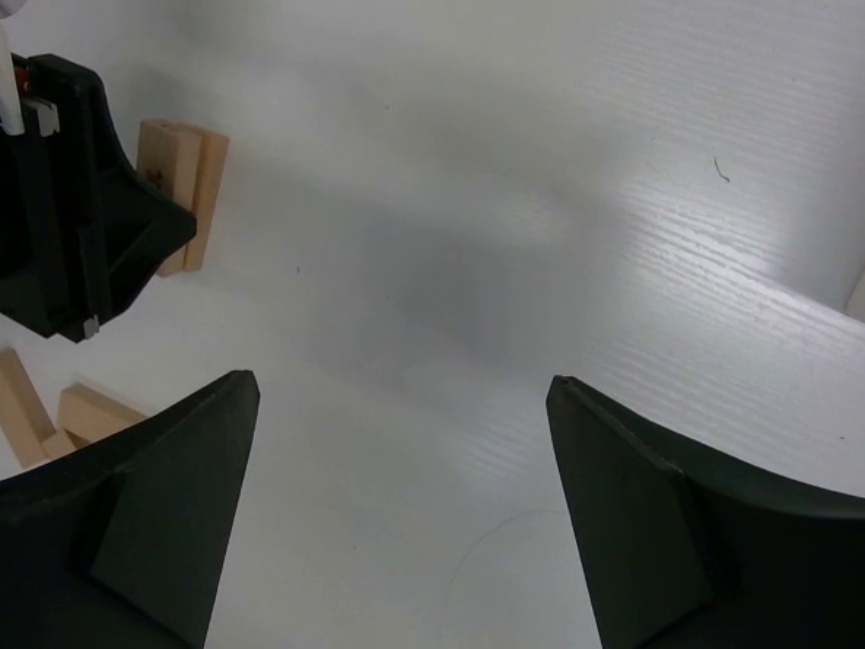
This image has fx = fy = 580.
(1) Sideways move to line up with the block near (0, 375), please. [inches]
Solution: Left: 10.1 in.
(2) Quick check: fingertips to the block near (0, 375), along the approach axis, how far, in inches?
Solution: 4.9 in.
